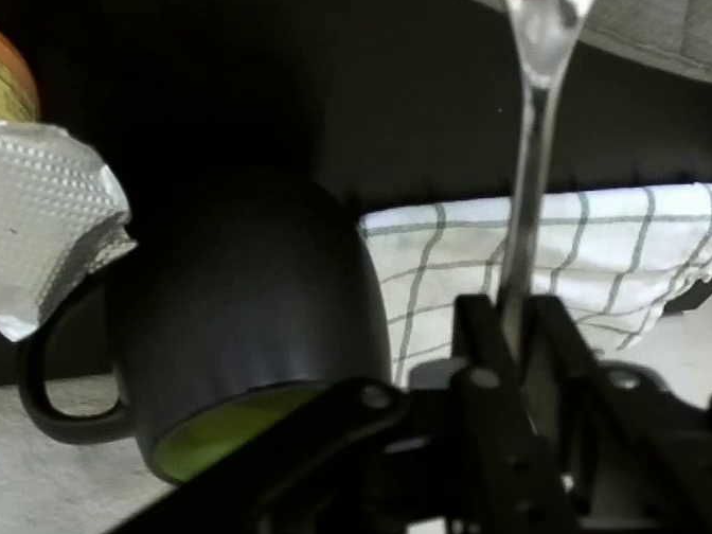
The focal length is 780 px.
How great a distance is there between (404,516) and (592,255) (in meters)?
0.302

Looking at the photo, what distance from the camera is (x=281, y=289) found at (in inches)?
10.09

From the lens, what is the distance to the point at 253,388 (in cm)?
23.8

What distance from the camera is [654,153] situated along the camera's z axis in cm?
37.9

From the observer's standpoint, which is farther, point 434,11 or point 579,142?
point 579,142

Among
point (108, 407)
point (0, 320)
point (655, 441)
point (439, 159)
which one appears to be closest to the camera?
point (655, 441)

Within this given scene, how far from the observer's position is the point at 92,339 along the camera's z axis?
1.270ft

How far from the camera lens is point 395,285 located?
1.282ft

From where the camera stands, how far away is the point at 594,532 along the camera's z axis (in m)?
0.094

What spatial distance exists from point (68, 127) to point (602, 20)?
19.6cm

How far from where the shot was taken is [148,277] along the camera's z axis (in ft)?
0.866

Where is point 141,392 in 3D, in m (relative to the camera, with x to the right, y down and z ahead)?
(-0.071, 0.041, 0.257)

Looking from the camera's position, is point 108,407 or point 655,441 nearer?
point 655,441

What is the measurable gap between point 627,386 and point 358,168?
0.722 ft

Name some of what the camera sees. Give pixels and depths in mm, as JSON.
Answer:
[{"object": "silver spoon", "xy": [537, 104], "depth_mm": 147}]

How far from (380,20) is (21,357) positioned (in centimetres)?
17.8

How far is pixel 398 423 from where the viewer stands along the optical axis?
117 mm

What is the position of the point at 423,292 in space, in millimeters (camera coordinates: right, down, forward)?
(35, 14, 405)
